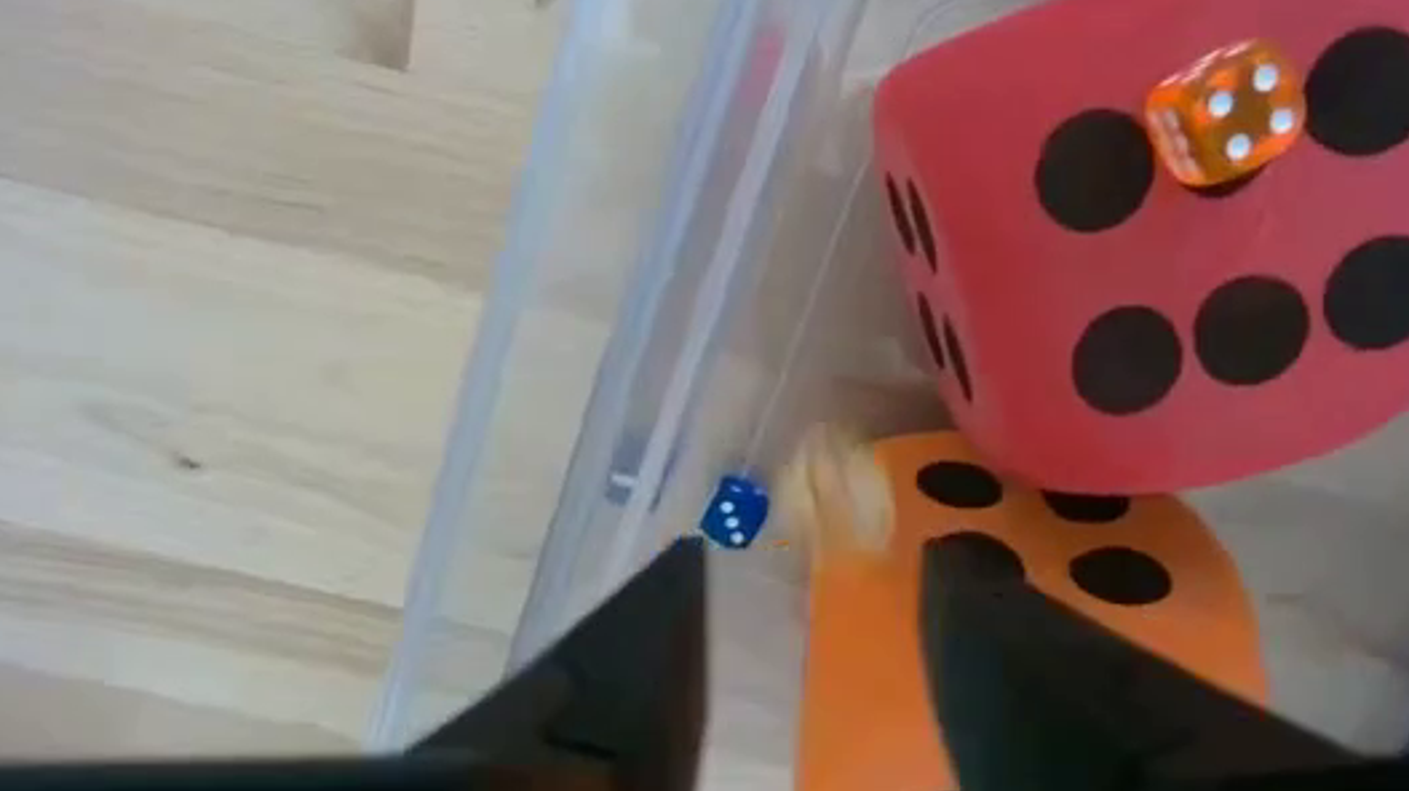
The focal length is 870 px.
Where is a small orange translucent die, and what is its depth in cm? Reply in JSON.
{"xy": [1223, 110], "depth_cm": 10.5}
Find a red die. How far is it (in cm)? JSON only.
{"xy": [1183, 335], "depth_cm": 12.7}
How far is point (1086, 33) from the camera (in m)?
0.12
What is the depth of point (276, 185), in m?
0.21
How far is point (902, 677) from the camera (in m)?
0.15
